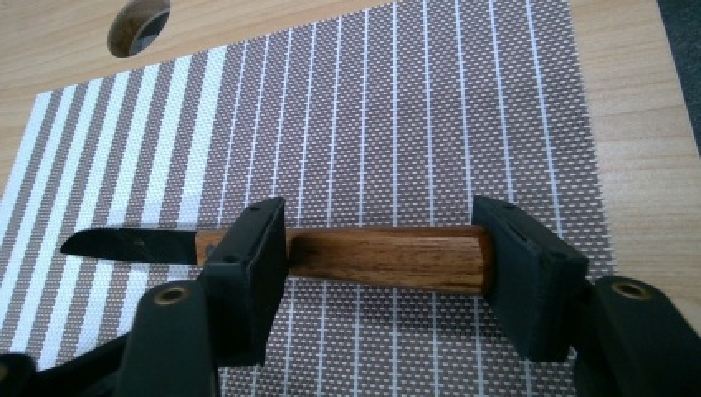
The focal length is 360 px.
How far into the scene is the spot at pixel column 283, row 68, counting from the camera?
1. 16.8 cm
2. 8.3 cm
1.

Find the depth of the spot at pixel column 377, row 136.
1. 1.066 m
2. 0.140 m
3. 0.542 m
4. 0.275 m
2.

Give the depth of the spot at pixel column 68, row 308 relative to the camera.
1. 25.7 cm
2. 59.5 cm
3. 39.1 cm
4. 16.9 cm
4.

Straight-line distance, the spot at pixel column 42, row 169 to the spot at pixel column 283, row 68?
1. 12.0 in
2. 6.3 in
2.

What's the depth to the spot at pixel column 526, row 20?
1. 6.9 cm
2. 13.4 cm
2.

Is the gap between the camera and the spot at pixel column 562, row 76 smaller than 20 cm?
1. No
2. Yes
2.

